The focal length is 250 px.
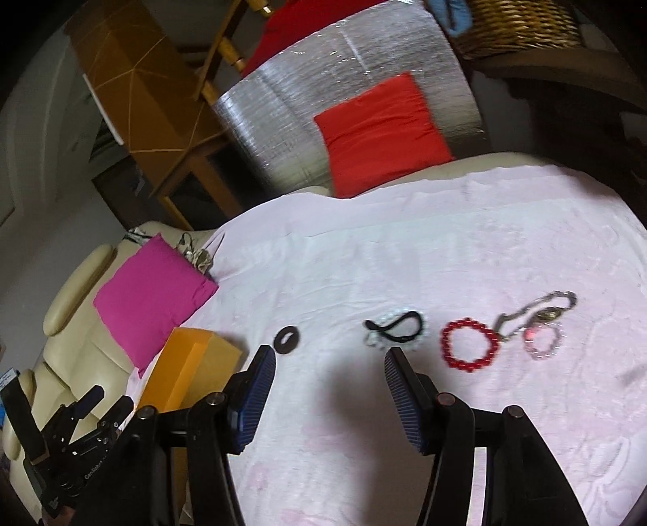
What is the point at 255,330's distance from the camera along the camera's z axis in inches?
16.13

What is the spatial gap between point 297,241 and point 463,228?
0.377 metres

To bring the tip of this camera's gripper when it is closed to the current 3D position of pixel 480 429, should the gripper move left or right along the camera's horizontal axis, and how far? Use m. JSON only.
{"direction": "right", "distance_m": 0.050}

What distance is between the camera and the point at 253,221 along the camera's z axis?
75.4 cm

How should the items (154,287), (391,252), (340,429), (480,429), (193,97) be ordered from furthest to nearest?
(193,97) → (154,287) → (391,252) → (340,429) → (480,429)

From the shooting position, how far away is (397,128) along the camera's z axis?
0.645 m

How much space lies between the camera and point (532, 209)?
0.872 feet

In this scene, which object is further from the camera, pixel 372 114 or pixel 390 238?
pixel 372 114

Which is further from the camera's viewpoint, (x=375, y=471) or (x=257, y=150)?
(x=257, y=150)

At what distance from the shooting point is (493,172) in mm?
381

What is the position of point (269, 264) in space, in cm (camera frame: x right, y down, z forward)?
(-14.2, -4.9, 60.0)

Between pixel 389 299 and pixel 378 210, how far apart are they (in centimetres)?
26.3

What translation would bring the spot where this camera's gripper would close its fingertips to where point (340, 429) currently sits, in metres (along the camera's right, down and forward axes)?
(0.011, 0.104, 0.083)

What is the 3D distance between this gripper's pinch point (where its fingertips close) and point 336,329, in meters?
0.181

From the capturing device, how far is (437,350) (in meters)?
0.222

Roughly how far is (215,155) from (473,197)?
1.035 m

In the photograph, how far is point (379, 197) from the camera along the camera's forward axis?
0.547 m

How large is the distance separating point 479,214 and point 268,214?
0.593 meters

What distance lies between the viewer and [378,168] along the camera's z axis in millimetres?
690

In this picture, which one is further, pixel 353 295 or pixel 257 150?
pixel 257 150

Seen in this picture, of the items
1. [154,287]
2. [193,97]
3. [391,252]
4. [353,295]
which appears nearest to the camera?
[353,295]

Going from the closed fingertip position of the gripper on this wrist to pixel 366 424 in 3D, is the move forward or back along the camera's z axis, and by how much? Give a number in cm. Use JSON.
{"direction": "forward", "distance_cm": 7.5}

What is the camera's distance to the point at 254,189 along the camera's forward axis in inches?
42.88

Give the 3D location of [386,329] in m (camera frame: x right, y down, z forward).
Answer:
(0.066, 0.050, 0.267)

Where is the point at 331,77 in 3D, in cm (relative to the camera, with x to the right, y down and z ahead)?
(1.5, -76.8, 68.2)

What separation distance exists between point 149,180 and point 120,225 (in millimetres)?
3618

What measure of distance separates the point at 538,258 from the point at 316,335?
302 mm
